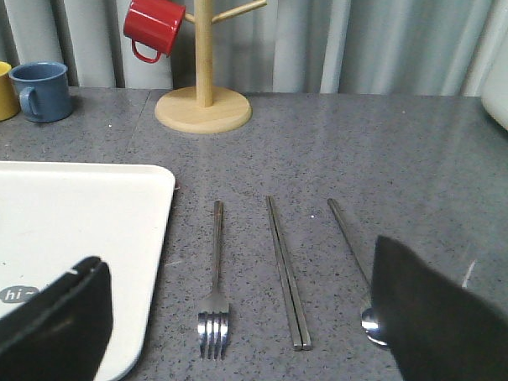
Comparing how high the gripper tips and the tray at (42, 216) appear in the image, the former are lower.
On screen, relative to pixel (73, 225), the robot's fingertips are lower.
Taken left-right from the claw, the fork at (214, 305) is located 2 cm left.
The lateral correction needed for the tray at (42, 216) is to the left.
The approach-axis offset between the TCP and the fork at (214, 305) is 18 cm.
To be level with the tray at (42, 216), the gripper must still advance 28 cm.
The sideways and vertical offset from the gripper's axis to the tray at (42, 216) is 20 cm left and 12 cm down.
